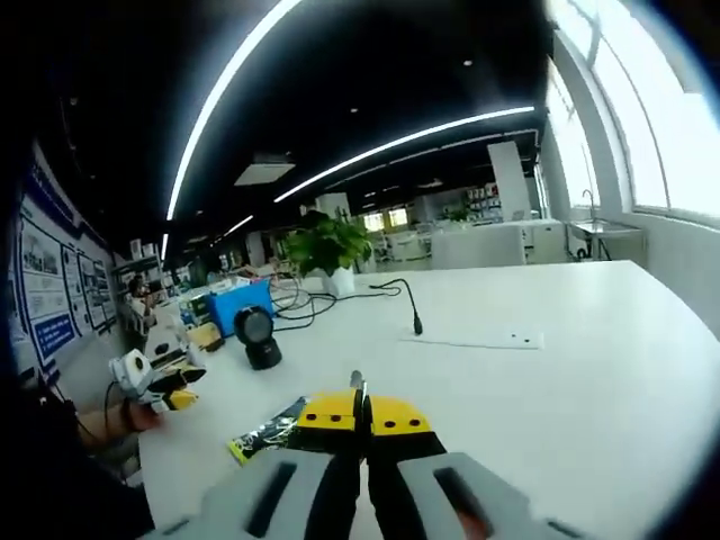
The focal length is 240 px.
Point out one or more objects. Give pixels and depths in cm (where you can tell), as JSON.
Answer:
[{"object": "potted plant", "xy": [326, 250], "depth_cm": 89.0}, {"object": "blue box", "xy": [233, 311]}, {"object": "black scanner", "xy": [262, 339], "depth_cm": 46.1}, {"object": "white table", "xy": [585, 360]}]

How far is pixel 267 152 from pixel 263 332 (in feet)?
12.370

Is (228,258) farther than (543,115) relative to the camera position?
Yes

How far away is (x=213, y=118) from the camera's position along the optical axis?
1836mm

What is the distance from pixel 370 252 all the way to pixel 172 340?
925mm

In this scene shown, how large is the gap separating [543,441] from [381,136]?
14.083 feet

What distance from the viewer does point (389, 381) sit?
356 millimetres

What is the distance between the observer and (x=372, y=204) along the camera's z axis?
5720mm

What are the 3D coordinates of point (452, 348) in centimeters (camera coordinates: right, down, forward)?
(14.6, 12.9, 41.1)

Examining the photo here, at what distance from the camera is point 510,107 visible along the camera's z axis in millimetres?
2509

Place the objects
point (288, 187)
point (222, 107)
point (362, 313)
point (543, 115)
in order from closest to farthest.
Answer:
1. point (362, 313)
2. point (222, 107)
3. point (543, 115)
4. point (288, 187)

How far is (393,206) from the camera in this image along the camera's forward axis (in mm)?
5560

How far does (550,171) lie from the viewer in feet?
11.564

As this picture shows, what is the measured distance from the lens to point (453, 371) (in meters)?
0.341

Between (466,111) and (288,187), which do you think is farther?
(288,187)

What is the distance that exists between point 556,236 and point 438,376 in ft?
8.474

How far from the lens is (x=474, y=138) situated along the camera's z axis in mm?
4045

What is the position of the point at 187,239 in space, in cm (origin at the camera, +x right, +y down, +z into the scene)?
(-531.7, -111.7, 522.1)
